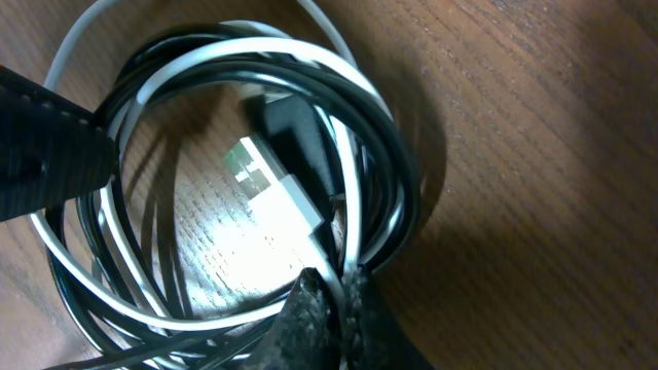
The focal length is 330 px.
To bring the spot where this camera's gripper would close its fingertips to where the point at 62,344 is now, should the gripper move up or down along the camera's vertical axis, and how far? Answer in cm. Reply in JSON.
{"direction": "down", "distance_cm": 2.7}

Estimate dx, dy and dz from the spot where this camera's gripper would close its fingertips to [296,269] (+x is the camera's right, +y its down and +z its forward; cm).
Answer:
(-0.9, -0.8, 1.0)

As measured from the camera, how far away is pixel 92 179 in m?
0.09

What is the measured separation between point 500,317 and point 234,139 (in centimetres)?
9.5

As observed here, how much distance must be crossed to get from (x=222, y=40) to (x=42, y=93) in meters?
0.04

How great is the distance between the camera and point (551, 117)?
0.09 m

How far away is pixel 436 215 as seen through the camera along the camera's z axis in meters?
0.10

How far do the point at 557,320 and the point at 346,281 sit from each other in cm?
5.8

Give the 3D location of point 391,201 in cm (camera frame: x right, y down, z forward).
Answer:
(1.7, 0.5, 8.9)

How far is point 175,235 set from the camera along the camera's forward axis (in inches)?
4.49

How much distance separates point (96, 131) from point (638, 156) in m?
0.14

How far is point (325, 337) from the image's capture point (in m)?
0.07

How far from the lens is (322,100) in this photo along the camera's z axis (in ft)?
0.28

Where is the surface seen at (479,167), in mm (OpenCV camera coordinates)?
(43, -5, 92)

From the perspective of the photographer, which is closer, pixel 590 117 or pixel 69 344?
pixel 590 117

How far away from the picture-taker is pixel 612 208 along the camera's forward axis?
0.09 metres

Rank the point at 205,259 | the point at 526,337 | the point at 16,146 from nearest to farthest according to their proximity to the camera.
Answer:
1. the point at 16,146
2. the point at 526,337
3. the point at 205,259

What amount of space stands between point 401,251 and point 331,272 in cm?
2.3

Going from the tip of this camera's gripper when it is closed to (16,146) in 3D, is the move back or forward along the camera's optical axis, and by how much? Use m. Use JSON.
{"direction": "back", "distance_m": 0.025}

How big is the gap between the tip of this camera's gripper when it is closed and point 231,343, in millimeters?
32

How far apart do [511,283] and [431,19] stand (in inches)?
3.04

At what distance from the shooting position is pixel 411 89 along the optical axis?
0.313ft

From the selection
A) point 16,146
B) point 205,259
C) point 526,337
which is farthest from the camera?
point 205,259

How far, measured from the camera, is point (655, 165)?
8.3 cm

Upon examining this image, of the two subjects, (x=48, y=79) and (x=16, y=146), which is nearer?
(x=16, y=146)

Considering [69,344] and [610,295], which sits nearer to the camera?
[610,295]

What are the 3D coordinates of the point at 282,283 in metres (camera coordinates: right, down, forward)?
(-0.014, 0.032, 0.106)
